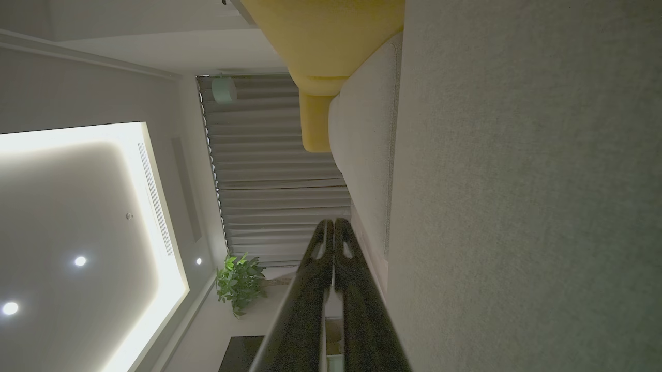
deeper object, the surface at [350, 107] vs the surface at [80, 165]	the surface at [80, 165]
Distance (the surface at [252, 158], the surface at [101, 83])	1.8 meters
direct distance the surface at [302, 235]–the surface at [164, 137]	2.3 meters
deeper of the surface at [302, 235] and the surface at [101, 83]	the surface at [302, 235]
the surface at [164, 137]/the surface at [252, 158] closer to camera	the surface at [164, 137]
